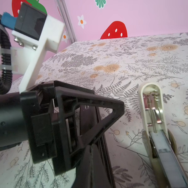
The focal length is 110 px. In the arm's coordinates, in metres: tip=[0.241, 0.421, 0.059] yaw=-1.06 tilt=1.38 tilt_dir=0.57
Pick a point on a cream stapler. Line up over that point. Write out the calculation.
Cream stapler: at (154, 121)
Where the gripper would land: (102, 173)
Offset right in the picture: about 0.072 m
Offset up in the picture: about 0.034 m
Picture right, in the arm's axes = (cos(yaw), sin(yaw)) = (cos(-1.06), sin(-1.06)) = (0.489, -0.872)
Picture up, in the arm's axes = (-sin(yaw), cos(yaw)) = (0.872, 0.489)
Move = offset right * picture right + offset up * picture up = 0.072 * (0.489, -0.872) + 0.034 * (0.872, 0.489) = (0.065, -0.046) m
New position = tip + move = (0.241, 0.421) + (0.065, -0.046) = (0.306, 0.375) m
Length of the move = sqrt(0.065^2 + (-0.046)^2) = 0.080 m
Lined up to begin with (within 0.02 m)? 0.080 >= 0.02, so no
